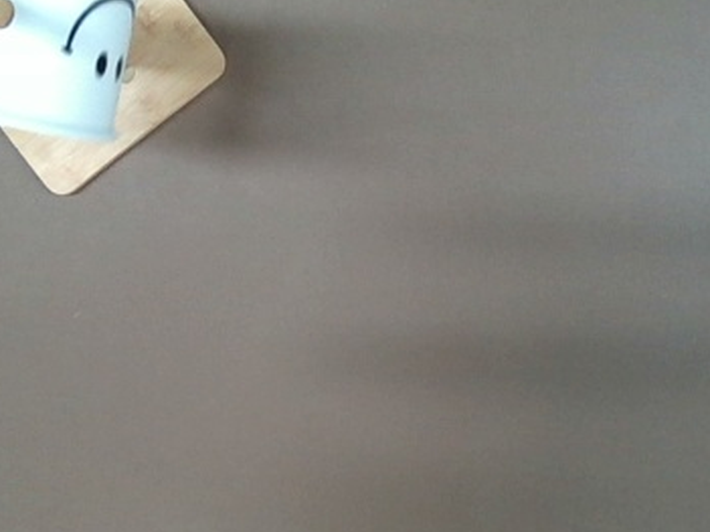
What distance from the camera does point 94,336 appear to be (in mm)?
586

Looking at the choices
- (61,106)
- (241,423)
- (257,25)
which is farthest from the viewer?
(241,423)

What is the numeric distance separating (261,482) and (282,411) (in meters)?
0.06

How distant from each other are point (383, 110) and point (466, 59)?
6.7cm

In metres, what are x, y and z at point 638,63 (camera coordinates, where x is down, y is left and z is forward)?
(-0.141, -0.196, 0.572)

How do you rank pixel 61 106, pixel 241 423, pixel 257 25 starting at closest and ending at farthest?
1. pixel 61 106
2. pixel 257 25
3. pixel 241 423

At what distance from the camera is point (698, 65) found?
0.57m

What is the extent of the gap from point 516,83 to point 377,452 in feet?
0.95

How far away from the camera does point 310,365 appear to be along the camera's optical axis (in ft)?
1.95

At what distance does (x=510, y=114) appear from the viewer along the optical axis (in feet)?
1.88

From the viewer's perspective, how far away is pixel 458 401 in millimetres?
600

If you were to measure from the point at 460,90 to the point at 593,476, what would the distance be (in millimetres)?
308

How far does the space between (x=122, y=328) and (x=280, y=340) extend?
0.12 meters

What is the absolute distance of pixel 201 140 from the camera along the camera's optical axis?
56.9 centimetres

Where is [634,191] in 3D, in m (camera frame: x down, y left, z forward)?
(-0.053, -0.199, 0.584)

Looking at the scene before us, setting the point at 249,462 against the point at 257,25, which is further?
the point at 249,462

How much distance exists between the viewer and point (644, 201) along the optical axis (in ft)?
1.92

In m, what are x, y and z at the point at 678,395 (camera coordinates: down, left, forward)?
(0.097, -0.240, 0.605)

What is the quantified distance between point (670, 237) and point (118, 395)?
1.404ft

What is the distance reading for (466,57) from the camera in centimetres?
56.8

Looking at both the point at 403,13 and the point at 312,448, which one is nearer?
the point at 403,13

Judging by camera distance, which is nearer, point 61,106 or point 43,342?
point 61,106

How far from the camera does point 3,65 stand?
265 millimetres
